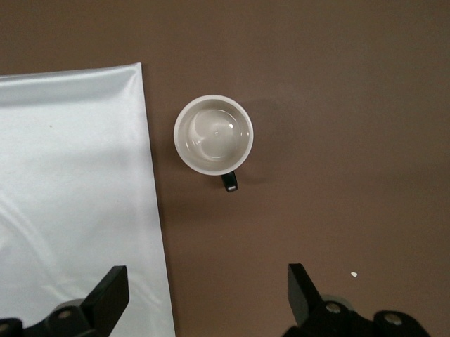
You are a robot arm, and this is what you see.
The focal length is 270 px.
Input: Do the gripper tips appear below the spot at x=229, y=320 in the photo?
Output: No.
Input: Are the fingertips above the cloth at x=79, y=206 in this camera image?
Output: No.
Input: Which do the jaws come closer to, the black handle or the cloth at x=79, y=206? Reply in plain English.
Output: It's the black handle.
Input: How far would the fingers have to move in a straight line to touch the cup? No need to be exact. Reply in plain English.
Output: 11 inches, roughly.
